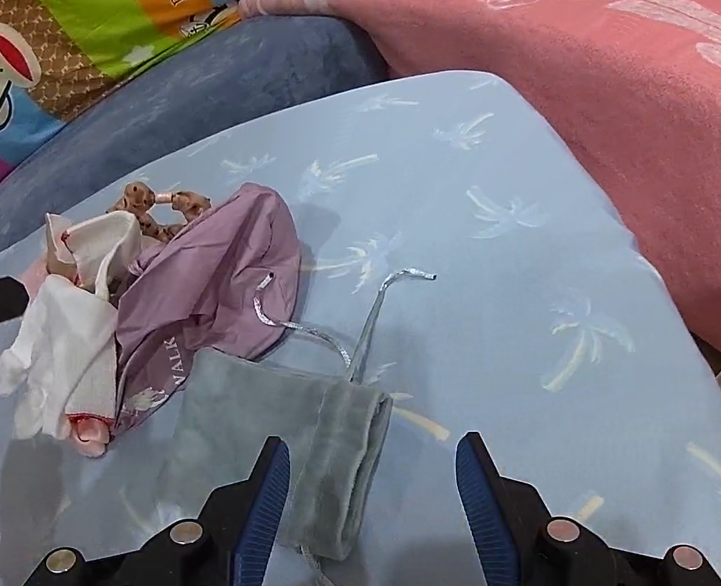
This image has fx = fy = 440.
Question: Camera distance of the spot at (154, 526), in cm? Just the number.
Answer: 16.2

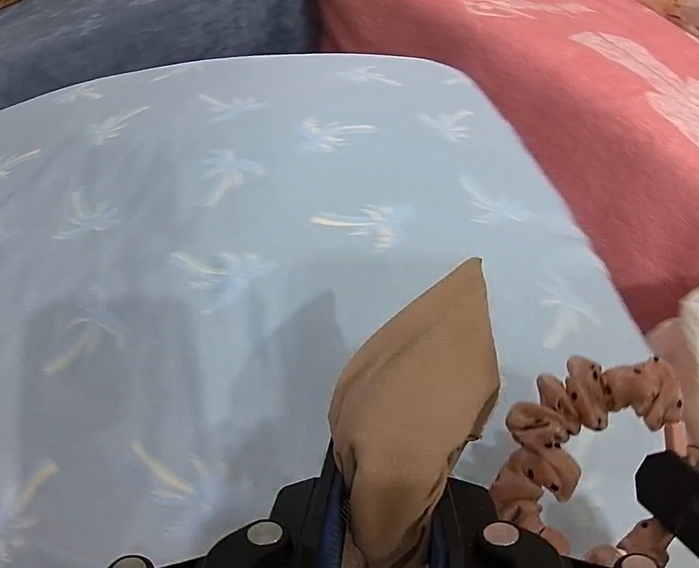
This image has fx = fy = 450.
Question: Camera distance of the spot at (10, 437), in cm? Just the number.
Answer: 15.9

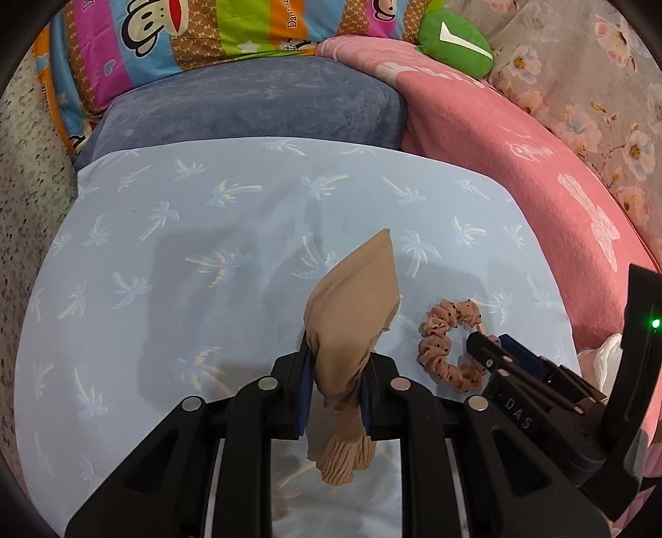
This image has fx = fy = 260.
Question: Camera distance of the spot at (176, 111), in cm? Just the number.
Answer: 31.7

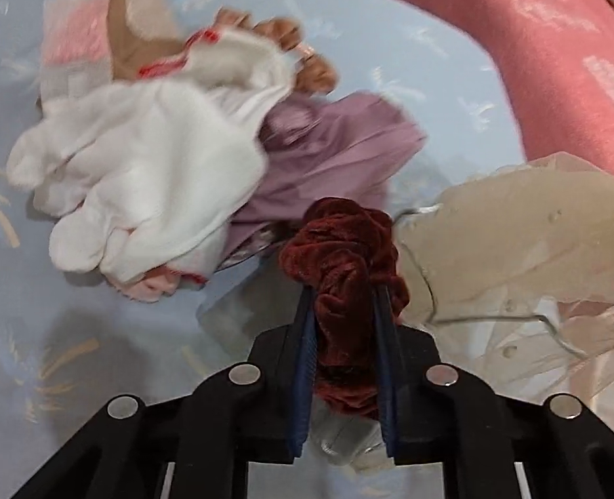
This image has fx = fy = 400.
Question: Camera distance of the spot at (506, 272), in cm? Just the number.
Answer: 13.5

